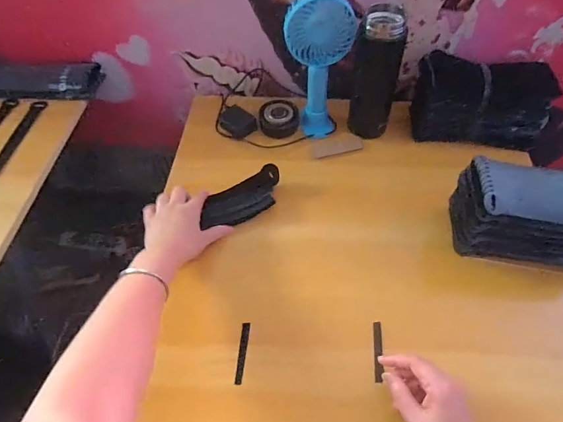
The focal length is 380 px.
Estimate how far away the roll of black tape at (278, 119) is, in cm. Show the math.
Edges: (258, 119), (299, 119)
Physical size ≈ 7.2 cm
Size in the image = 299 - 258 = 41 px
Distance from the camera = focal length · physical size / size in the image = 380 · 7.2 / 41 = 66.7 cm
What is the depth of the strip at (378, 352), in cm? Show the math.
Edges: (377, 321), (379, 383)
Physical size ≈ 7.5 cm
Size in the image = √((379 - 377)² + (383 - 321)²) = 62 px
Distance from the camera = focal length · physical size / size in the image = 380 · 7.5 / 62 = 46.0 cm
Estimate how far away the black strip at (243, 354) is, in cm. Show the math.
Edges: (246, 322), (237, 385)
Physical size ≈ 7.5 cm
Size in the image = √((246 - 237)² + (385 - 322)²) = 64 px
Distance from the camera = focal length · physical size / size in the image = 380 · 7.5 / 64 = 44.5 cm
